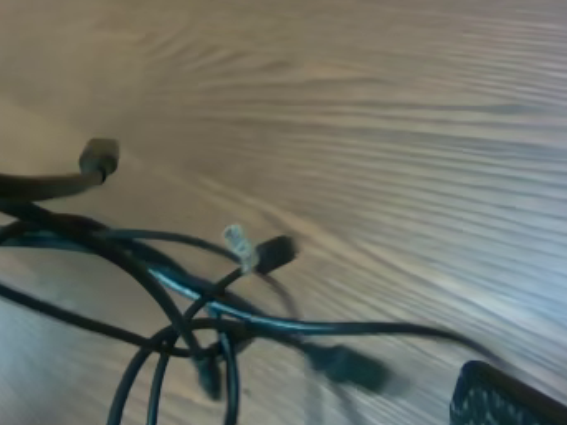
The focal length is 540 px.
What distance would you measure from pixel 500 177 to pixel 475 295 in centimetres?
7.6

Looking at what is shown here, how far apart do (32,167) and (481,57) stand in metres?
0.48

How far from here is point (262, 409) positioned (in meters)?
0.41

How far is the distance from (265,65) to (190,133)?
0.09 meters

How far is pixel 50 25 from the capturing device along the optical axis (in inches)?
24.87

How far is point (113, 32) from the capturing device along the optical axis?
0.57 m

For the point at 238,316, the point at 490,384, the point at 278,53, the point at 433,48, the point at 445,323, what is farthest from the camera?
the point at 278,53

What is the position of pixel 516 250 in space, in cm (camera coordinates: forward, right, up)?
(35.6, 14.0, -2.3)

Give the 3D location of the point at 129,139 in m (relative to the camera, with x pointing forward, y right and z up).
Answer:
(0.528, -0.156, 0.074)

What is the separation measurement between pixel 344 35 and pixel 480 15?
0.323ft

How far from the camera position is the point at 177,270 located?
469 millimetres

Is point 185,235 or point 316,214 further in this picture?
point 185,235

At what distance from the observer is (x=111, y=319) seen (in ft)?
1.61

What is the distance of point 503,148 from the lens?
370 mm

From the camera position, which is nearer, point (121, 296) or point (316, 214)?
point (316, 214)

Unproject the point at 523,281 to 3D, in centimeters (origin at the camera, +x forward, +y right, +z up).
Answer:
(35.2, 14.1, -4.1)

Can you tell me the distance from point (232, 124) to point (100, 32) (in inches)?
9.26

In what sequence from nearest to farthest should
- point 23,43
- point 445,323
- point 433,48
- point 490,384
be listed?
point 490,384
point 445,323
point 433,48
point 23,43

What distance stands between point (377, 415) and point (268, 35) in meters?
0.32

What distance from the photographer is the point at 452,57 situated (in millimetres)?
396

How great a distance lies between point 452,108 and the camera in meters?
0.39

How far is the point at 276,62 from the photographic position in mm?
463

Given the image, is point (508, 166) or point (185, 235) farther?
point (185, 235)
